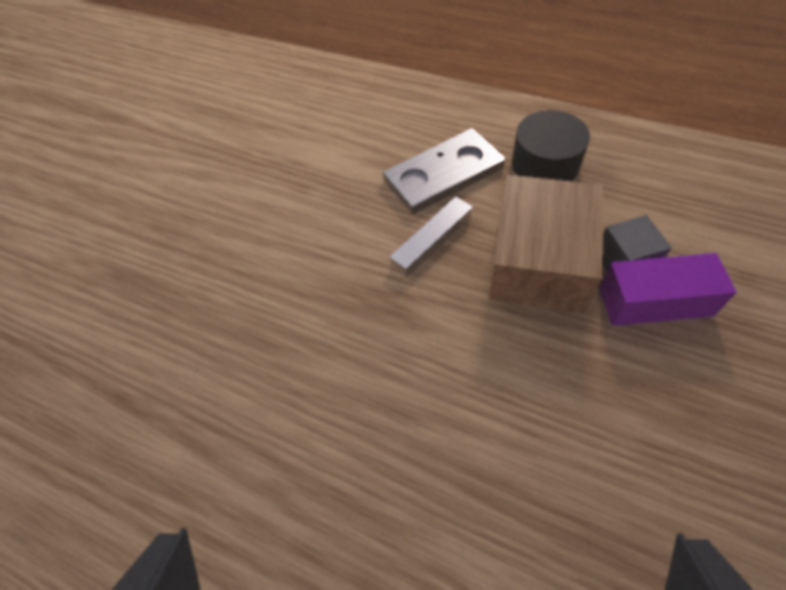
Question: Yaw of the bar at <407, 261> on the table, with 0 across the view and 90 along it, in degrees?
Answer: 47°

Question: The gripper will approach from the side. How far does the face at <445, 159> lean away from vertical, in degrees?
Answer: 87°

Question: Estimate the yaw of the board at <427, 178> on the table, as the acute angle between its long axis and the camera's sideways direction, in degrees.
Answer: 31°

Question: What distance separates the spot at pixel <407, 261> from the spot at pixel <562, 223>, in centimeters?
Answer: 10 centimetres

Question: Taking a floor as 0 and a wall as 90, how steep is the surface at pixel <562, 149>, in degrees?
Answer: 2°

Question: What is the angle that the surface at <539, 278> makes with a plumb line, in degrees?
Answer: 1°

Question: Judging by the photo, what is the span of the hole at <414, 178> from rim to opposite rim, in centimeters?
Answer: 2 centimetres

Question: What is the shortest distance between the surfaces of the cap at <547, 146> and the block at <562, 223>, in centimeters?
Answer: 3 centimetres

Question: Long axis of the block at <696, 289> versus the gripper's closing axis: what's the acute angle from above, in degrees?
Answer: 5°

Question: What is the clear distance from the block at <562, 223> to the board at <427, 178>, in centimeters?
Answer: 3 centimetres

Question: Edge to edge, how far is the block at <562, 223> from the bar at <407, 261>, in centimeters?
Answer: 2 centimetres

